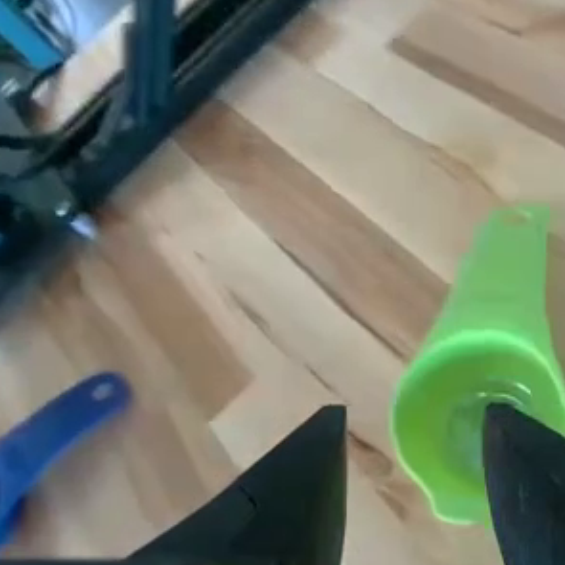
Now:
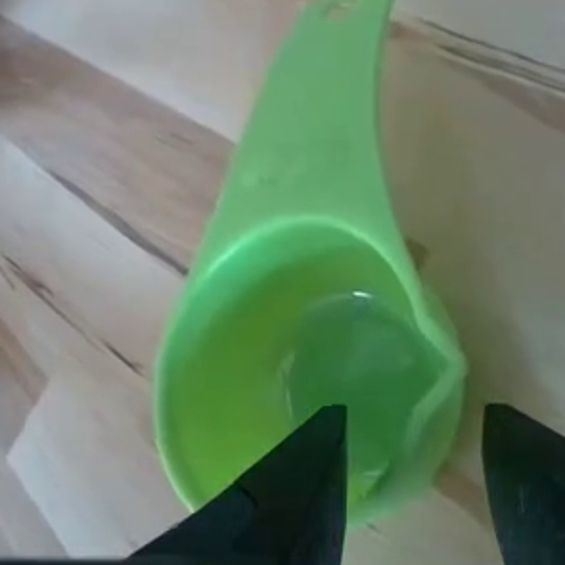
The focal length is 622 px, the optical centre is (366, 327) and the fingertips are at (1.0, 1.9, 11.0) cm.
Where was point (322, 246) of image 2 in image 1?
[507, 351]
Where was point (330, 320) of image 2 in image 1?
[495, 394]
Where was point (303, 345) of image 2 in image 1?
[478, 404]
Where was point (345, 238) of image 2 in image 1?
[523, 351]
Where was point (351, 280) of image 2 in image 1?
[514, 374]
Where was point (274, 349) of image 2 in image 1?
[461, 403]
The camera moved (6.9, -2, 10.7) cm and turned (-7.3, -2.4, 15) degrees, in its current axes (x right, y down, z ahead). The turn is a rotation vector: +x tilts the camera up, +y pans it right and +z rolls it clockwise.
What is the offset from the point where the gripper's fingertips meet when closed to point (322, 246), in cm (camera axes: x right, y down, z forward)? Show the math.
Same point in image 1: (507, 351)
Lens distortion: small
With the camera's turn undone = (507, 351) rotated by (7.3, 2.4, -15) degrees = (527, 231)
Disparity in x = 527 - 322 = 205 px
Pixels from centre = 527 - 366 = 161 px
Depth = (focal length * move right - pixels from centre * move ahead) / disparity = (622 * 6.9 - 161 * 10.7) / 205 = (4291.8 - 1722.7) / 205 = 2569.1 / 205 = 12.5 cm
Right of the camera = (x - centre x) * depth / focal length = (322 - 366) * 12.5 / 622 = -0.9 cm
Down from the camera = (y - centre y) * depth / focal length = (246 - 327) * 12.5 / 622 = -1.6 cm
Offset = (right, down, depth) - fingertips = (-0.9, -1.6, 12.5) - (1.0, 1.9, 11.0) = (-1.9, -3.5, 1.5) cm
Between the fingers? no
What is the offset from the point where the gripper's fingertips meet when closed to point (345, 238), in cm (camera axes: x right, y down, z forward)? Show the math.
Same point in image 1: (523, 351)
Lens distortion: small
With the camera's turn undone = (523, 351) rotated by (7.3, 2.4, -15) degrees = (542, 226)
Disparity in x = 542 - 345 = 197 px
Pixels from centre = 542 - 366 = 176 px
Depth = (focal length * move right - pixels from centre * move ahead) / disparity = (622 * 6.9 - 176 * 10.7) / 197 = (4291.8 - 1883.2) / 197 = 2408.6 / 197 = 12.2 cm
Right of the camera = (x - centre x) * depth / focal length = (345 - 366) * 12.2 / 622 = -0.4 cm
Down from the camera = (y - centre y) * depth / focal length = (238 - 327) * 12.2 / 622 = -1.7 cm
Offset = (right, down, depth) - fingertips = (-0.4, -1.7, 12.2) - (1.0, 1.9, 11.0) = (-1.4, -3.6, 1.2) cm
Between the fingers? no
